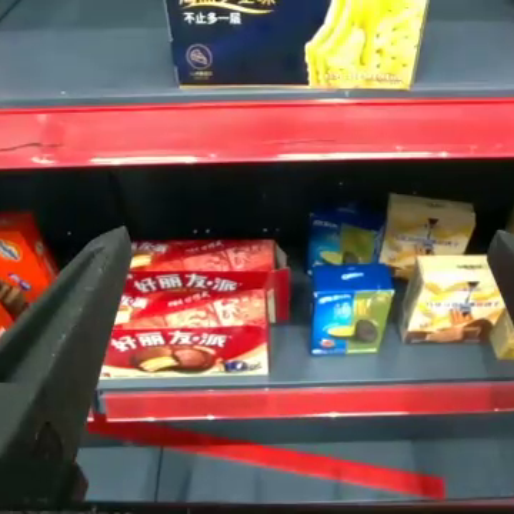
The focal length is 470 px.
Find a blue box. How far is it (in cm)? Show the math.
Position in the image: (354, 287)
Edge pixels: (314, 309), (389, 309)
Apparent size = 389 - 314 = 75 px
Actual size ≈ 9.5 cm
Depth = focal length × actual size / apparent size = 470 × 9.5 / 75 = 59.5 cm
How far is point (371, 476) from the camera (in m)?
0.90
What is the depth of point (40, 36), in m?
0.39
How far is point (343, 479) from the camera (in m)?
0.90
